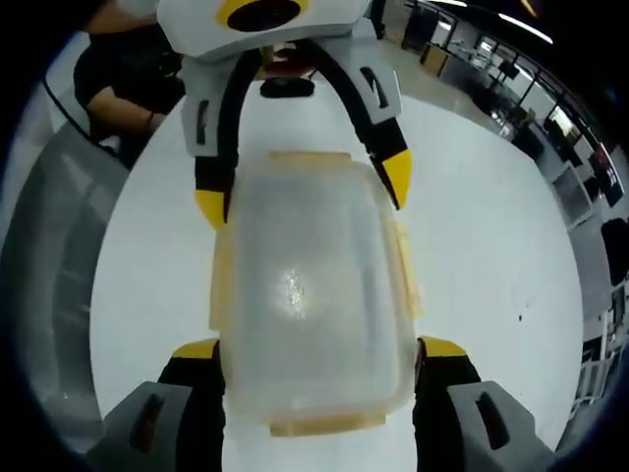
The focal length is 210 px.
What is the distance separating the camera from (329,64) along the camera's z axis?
0.077 m

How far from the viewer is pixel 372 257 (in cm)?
14.2

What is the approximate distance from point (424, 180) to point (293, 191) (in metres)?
0.197

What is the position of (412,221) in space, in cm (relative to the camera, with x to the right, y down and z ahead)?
(10.8, -2.3, 22.0)

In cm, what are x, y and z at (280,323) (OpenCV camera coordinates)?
(-2.3, 5.0, 12.1)

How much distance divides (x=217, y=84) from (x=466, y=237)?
29.7 cm

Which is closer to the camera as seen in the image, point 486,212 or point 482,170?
point 486,212

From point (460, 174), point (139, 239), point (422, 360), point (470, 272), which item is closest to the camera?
point (422, 360)

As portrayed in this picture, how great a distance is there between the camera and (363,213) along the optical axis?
15.4 cm

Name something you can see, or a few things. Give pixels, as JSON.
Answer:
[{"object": "end latch", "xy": [312, 424]}]

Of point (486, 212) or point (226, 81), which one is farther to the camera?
point (486, 212)

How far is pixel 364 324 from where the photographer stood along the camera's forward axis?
0.401ft

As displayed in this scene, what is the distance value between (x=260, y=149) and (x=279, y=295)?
7.67 inches

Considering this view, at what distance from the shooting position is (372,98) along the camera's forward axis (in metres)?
0.088

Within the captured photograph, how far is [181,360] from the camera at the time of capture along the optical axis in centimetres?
6.6

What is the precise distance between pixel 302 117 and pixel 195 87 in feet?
0.769

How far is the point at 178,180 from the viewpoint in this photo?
213mm

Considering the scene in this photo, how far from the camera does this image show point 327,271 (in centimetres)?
13.6
